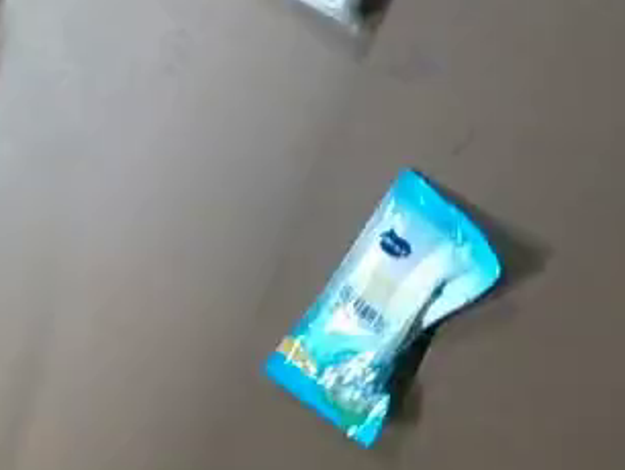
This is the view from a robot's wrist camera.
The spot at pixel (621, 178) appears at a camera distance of 0.467 m.
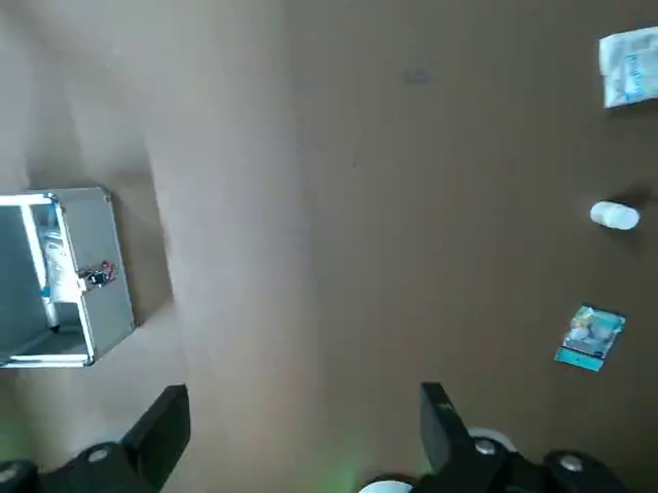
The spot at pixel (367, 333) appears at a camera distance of 0.653 m.
